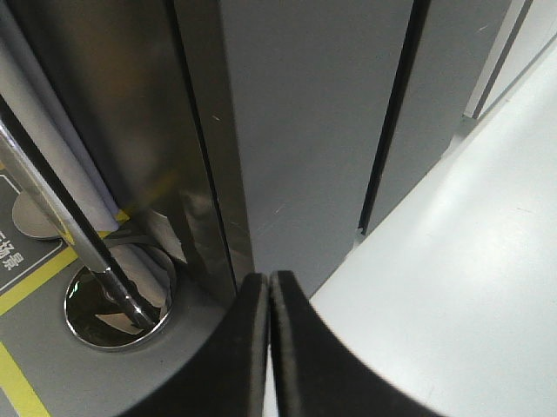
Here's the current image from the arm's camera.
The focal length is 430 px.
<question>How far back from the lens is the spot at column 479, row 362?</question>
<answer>I'd estimate 1011 millimeters.</answer>
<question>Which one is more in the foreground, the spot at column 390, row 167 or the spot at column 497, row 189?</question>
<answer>It looks like the spot at column 390, row 167 is nearer.</answer>
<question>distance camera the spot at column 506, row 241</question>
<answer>Estimated at 1174 millimeters.</answer>
